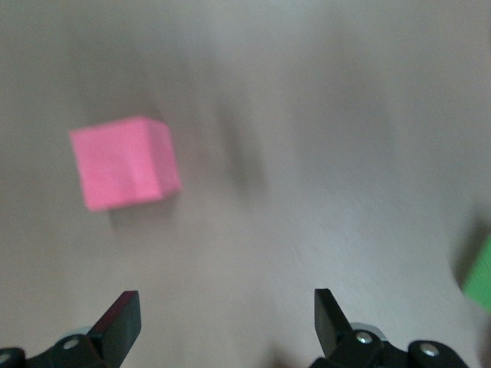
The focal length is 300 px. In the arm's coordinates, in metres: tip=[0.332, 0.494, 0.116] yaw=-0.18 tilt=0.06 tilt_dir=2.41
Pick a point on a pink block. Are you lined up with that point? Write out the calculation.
Pink block: pixel (125, 157)
Going straight down, the gripper lands at: (240, 237)
Offset right in the image ≈ -0.080 m
Offset up in the image ≈ 0.076 m
Image right, in the arm's axes = (cos(yaw), sin(yaw)) = (cos(-0.18), sin(-0.18)) = (0.984, -0.179)
Image up, in the arm's axes = (-sin(yaw), cos(yaw)) = (0.179, 0.984)
Move = offset right · image right + offset up · image up = -0.080 · (0.984, -0.179) + 0.076 · (0.179, 0.984) = (-0.065, 0.089) m
Target = tip + move = (0.332, 0.494) + (-0.065, 0.089) = (0.267, 0.583) m
Length of the move = √((-0.065)² + 0.089²) = 0.110 m
Lined up (within 0.02 m)? 0.110 ≥ 0.02, so no
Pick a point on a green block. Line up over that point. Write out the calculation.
Green block: pixel (478, 283)
Going straight down, the gripper lands at: (240, 237)
Offset right in the image ≈ 0.215 m
Offset up in the image ≈ -0.041 m
Image right, in the arm's axes = (cos(yaw), sin(yaw)) = (cos(-0.18), sin(-0.18)) = (0.984, -0.179)
Image up, in the arm's axes = (-sin(yaw), cos(yaw)) = (0.179, 0.984)
Move = offset right · image right + offset up · image up = 0.215 · (0.984, -0.179) + (-0.041) · (0.179, 0.984) = (0.204, -0.079) m
Target = tip + move = (0.332, 0.494) + (0.204, -0.079) = (0.536, 0.415) m
Length of the move = √(0.204² + (-0.079)²) = 0.219 m
Lined up before the move (within 0.02 m)? 0.219 ≥ 0.02, so no
